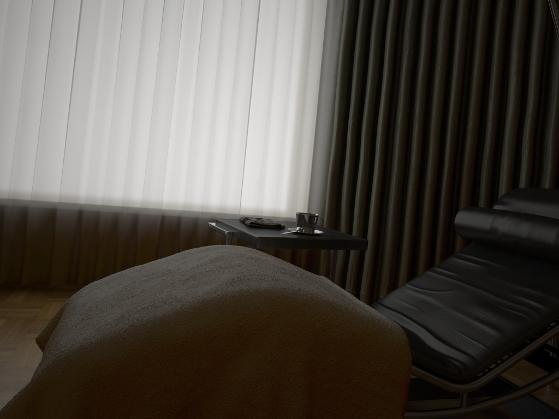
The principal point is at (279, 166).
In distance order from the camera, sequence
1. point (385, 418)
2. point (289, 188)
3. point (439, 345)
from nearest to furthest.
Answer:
point (385, 418) → point (439, 345) → point (289, 188)

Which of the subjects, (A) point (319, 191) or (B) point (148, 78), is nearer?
(B) point (148, 78)

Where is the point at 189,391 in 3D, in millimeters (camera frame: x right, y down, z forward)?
(-183, 461, 984)

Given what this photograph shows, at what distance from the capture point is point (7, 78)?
2526 mm

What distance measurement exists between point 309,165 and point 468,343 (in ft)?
5.97

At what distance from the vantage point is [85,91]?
2.62 metres

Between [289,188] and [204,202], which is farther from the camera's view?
[289,188]

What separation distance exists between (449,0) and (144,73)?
68.9 inches

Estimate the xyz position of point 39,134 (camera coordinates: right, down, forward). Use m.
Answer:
(-1.27, -0.17, 2.55)

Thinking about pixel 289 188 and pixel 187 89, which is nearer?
pixel 187 89

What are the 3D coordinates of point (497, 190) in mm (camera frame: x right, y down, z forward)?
(1184, 130, 2619)

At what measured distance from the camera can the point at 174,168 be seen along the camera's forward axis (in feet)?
9.14

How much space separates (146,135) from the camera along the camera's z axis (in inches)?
108

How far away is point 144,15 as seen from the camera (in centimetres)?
270

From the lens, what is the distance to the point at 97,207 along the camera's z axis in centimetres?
268

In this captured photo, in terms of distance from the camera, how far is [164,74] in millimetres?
2747

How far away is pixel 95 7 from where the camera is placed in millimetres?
2628

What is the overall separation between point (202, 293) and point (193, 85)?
1940 mm

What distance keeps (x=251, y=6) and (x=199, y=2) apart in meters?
0.31

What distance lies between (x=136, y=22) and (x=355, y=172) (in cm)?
153

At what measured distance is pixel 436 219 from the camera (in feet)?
8.97

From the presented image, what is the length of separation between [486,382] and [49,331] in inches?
47.8

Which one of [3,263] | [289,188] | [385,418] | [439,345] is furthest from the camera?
[289,188]
